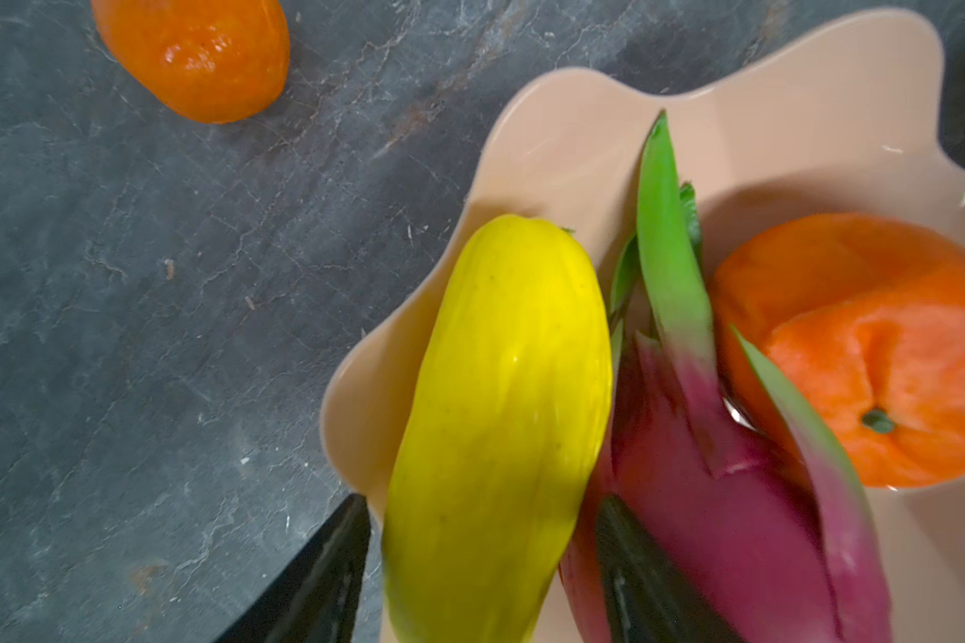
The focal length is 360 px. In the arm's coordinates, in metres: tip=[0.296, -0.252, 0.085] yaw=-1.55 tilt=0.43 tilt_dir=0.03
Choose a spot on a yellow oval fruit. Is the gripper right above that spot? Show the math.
Yellow oval fruit: pixel (511, 402)
Going straight down, the gripper lands at: (474, 522)
Error right in the image ≈ 0.008 m
Error up in the image ≈ 0.033 m
Image right, in the arm's axes = (cos(yaw), sin(yaw)) = (cos(-1.55), sin(-1.55)) = (0.021, -1.000)
Image up, in the arm's axes = (-sin(yaw), cos(yaw)) = (1.000, 0.021)
Move = error right × image right + error up × image up = 0.008 × (0.021, -1.000) + 0.033 × (1.000, 0.021) = (0.033, -0.007) m
Goal = tip + move = (0.296, -0.252) + (0.033, -0.007) = (0.329, -0.259) m
Distance to move = √(0.033² + (-0.007)²) = 0.034 m
Lined up (within 0.02 m)? 0.034 ≥ 0.02, so no
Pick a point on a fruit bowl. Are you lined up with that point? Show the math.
Fruit bowl: pixel (805, 135)
Going straight down, the gripper lands at: (474, 522)
Error right in the image ≈ 0.107 m
Error up in the image ≈ 0.104 m
Image right, in the arm's axes = (cos(yaw), sin(yaw)) = (cos(-1.55), sin(-1.55)) = (0.021, -1.000)
Image up, in the arm's axes = (-sin(yaw), cos(yaw)) = (1.000, 0.021)
Move = error right × image right + error up × image up = 0.107 × (0.021, -1.000) + 0.104 × (1.000, 0.021) = (0.106, -0.105) m
Goal = tip + move = (0.296, -0.252) + (0.106, -0.105) = (0.402, -0.357) m
Distance to move = √(0.106² + (-0.105)²) = 0.149 m
Lined up (within 0.02 m)? 0.149 ≥ 0.02, so no
